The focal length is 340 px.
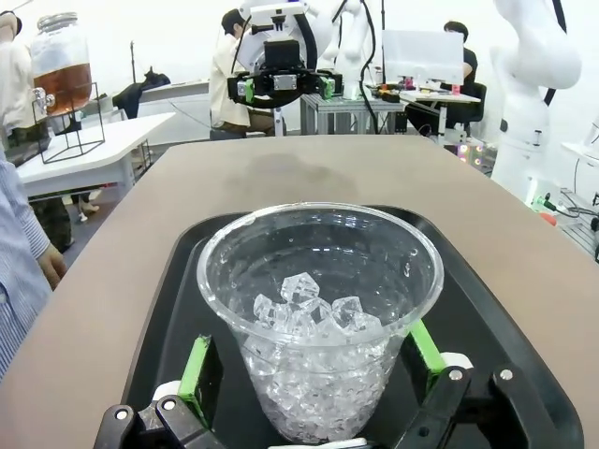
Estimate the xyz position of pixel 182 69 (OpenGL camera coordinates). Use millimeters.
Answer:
(-1379, 1924, -3227)

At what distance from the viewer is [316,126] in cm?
226.6

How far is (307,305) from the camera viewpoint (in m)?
0.162

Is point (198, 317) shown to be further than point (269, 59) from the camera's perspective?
No

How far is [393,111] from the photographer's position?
218.0 cm

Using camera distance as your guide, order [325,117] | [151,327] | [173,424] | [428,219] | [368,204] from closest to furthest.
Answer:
1. [173,424]
2. [151,327]
3. [428,219]
4. [368,204]
5. [325,117]

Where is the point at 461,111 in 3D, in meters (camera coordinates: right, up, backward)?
(1.367, 1.164, -2.622)

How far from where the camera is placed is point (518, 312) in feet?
0.816

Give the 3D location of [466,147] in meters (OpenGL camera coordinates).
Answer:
(1.306, 0.788, -2.488)

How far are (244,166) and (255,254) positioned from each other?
0.421 m

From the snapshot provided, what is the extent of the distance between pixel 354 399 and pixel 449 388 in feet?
0.168

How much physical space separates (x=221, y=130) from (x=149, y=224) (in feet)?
6.664

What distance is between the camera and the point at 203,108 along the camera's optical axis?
342.4 cm

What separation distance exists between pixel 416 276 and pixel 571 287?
0.267 m

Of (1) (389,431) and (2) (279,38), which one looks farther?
(2) (279,38)

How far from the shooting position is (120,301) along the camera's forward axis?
0.263 meters

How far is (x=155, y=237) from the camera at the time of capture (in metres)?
0.354

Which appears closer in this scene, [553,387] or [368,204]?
[553,387]

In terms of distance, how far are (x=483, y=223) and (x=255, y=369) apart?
35.3 centimetres

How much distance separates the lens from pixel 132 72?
3.116 metres

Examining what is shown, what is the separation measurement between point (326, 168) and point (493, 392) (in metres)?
0.468

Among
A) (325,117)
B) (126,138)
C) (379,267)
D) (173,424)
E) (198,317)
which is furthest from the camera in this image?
(325,117)

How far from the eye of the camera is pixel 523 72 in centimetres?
51.4
